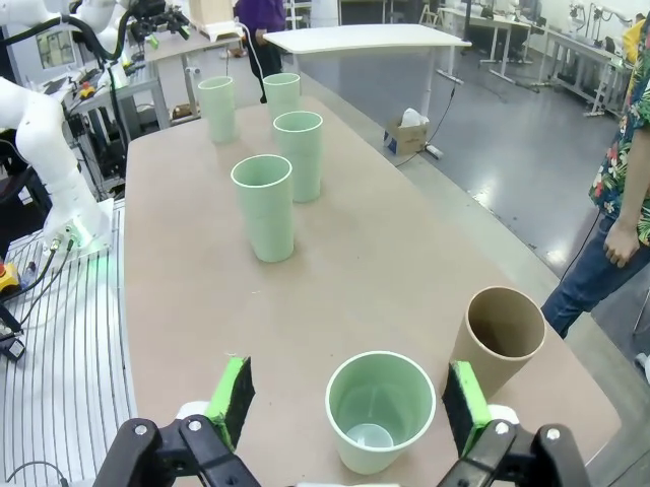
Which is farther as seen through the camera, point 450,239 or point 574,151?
point 574,151

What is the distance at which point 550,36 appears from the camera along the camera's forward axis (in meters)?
3.69

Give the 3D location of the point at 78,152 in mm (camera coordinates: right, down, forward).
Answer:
(-1698, -710, 2030)

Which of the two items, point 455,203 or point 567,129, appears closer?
point 455,203

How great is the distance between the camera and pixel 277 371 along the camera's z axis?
1.527ft

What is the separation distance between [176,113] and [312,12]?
8.327 ft

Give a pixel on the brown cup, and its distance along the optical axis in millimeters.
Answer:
(501, 338), 378 millimeters

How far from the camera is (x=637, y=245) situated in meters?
0.68

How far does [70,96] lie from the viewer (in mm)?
1888

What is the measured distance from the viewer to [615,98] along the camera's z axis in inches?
130.94

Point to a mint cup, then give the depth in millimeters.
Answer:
[381, 410], 370 millimeters

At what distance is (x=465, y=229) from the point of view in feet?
6.60

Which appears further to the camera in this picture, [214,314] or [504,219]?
[504,219]

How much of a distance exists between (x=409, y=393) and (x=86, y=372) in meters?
0.64

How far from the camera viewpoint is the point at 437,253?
0.61m

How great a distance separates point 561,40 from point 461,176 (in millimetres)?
3447

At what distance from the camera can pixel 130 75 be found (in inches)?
83.18

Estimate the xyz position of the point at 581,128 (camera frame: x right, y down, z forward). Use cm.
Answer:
(281.7, -140.4, 312.8)

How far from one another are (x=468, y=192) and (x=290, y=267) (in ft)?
6.56
